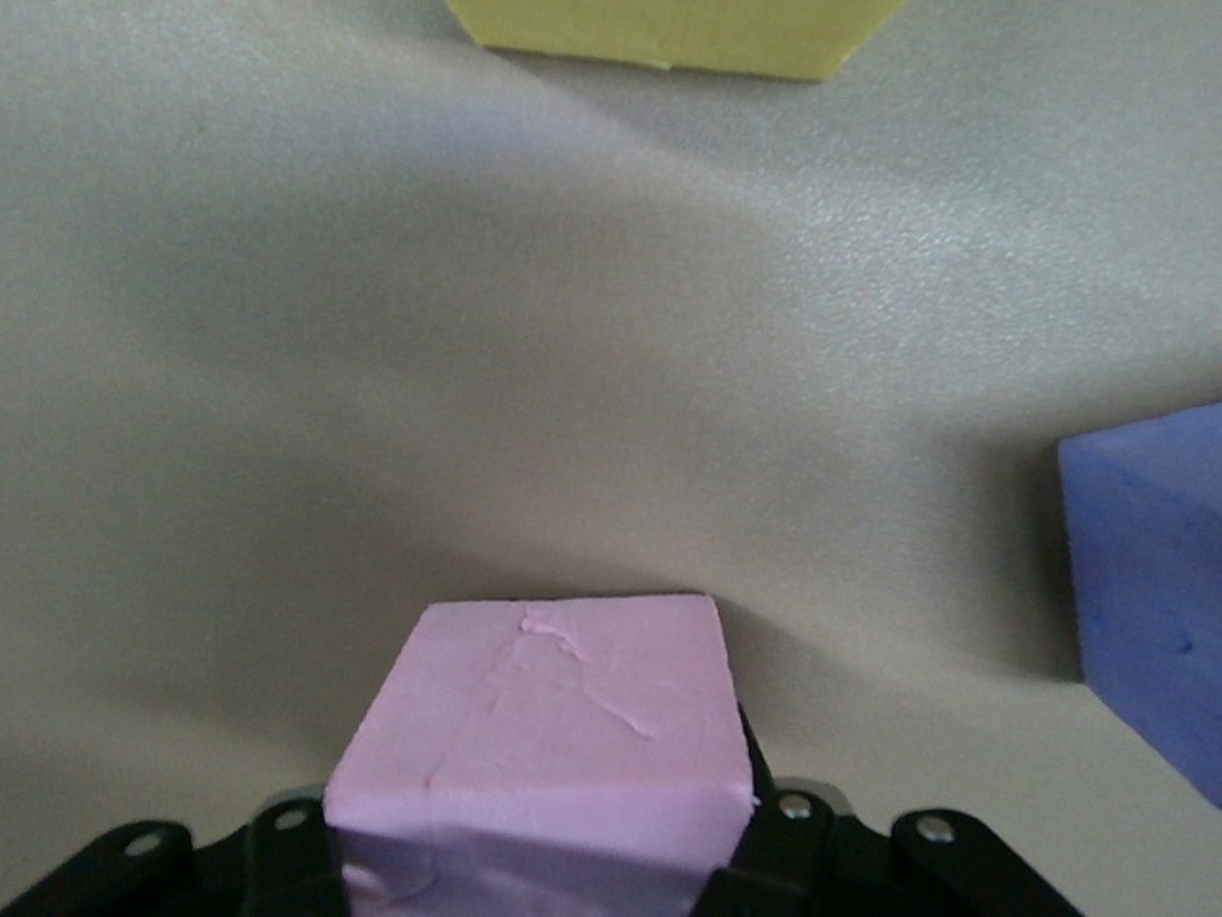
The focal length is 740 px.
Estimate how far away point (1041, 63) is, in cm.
13.1
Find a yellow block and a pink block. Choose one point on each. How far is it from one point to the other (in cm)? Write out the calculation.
Yellow block: pixel (795, 39), depth ≈ 11.6 cm
Pink block: pixel (545, 763), depth ≈ 10.9 cm
Offset in the image plane ≈ 11.8 cm
Depth offset = 11.6 - 10.9 = 0.7 cm
Distance = √(offset in the image plane² + depth offset²) = √(11.8² + 0.7²) = 11.8 cm
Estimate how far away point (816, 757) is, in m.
0.17
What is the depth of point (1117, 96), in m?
0.13
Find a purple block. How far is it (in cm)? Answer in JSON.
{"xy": [1142, 482], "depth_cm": 12.7}
